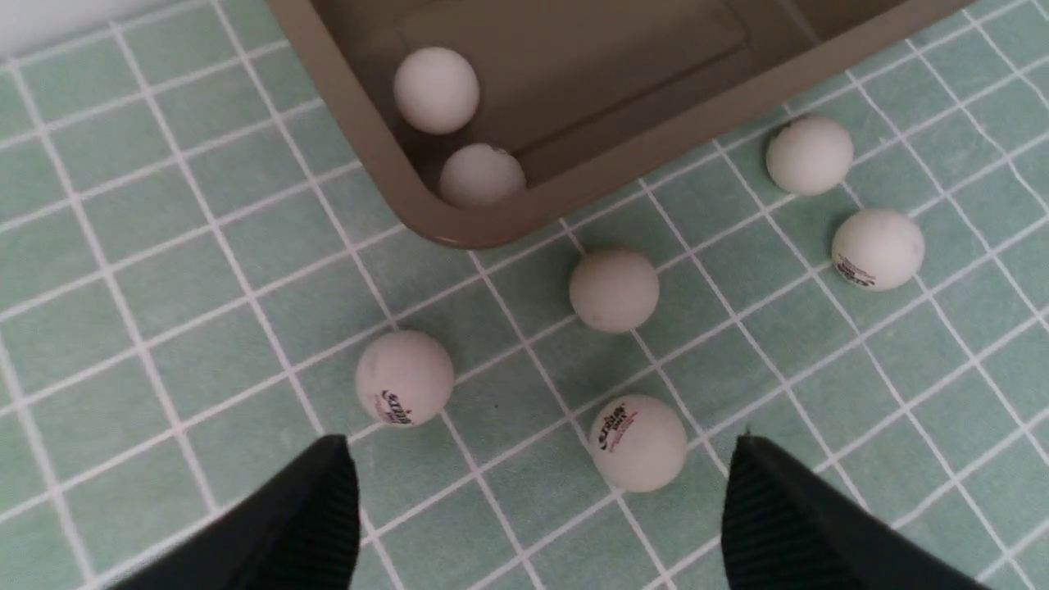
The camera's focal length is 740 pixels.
1. From the camera's view, which of left or right makes the statement 'the table tennis ball located at (879, 242) lies to the ___ of the white ball located at (639, 439)' true?
A) right B) left
A
2. Suppose the white ball located at (639, 439) is rotated so it points at the table tennis ball located at (879, 242). Does it then point right or left in the camera's view?
A) right B) left
A
